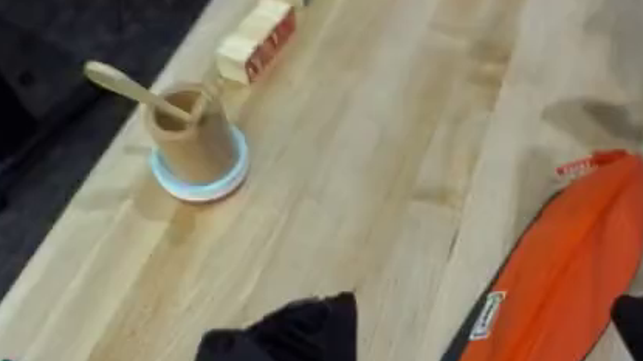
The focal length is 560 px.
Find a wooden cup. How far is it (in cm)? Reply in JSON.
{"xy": [195, 144], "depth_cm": 42.5}
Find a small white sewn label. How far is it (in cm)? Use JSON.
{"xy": [495, 298], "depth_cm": 39.4}
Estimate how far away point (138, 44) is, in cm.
175.4
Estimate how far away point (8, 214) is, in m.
1.465
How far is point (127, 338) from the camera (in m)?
0.422
